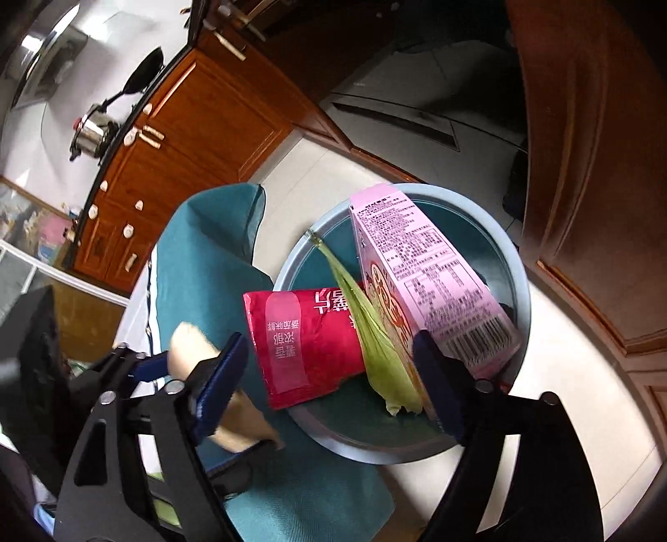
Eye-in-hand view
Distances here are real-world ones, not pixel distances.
<question>how far between the point at [200, 298] and the point at [286, 253]</question>
<answer>It comes to 0.701 meters.</answer>
<question>Which is nearer to us in this shot, the point at [435, 365] or the point at [292, 81]?</question>
<answer>The point at [435, 365] is closest.</answer>
<question>Are the camera and the point at [304, 451] less than 0.3 meters apart? (yes/no)</question>
<answer>yes</answer>
<question>From where the camera sits, does the point at [200, 298] lie nearer than the point at [286, 253]? (yes/no)</question>
<answer>yes</answer>
<question>Compare the point at [281, 71] with the point at [242, 170]: which one is closer to the camera?</question>
<answer>The point at [281, 71] is closer.</answer>
<question>What is the distance between the point at [281, 71] and the point at [292, 81], measured point to point?</question>
<answer>approx 0.041 meters</answer>
